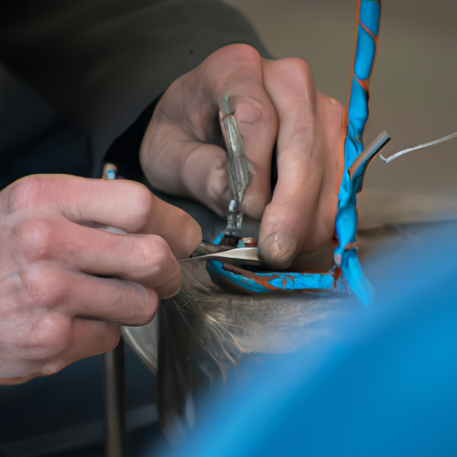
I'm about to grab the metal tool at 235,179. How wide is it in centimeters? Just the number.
1
